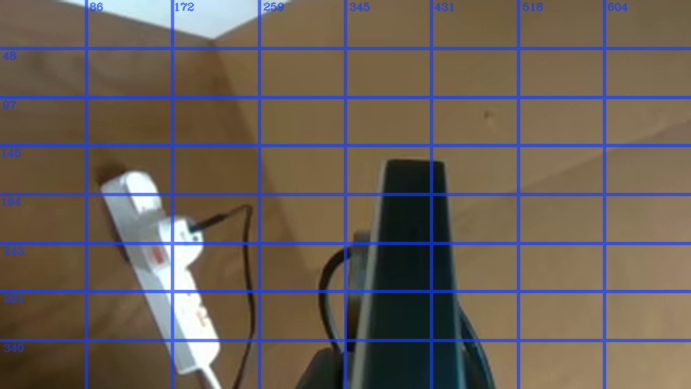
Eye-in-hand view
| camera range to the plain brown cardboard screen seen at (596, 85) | 93.5 centimetres. |
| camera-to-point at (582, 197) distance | 96.0 centimetres. |
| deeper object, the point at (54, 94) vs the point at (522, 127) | The point at (522, 127). |
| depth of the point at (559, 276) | 98.0 centimetres. |
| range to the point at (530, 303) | 99.4 centimetres. |
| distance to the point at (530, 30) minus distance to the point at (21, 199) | 37.1 centimetres. |
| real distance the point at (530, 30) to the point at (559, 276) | 36.4 centimetres. |
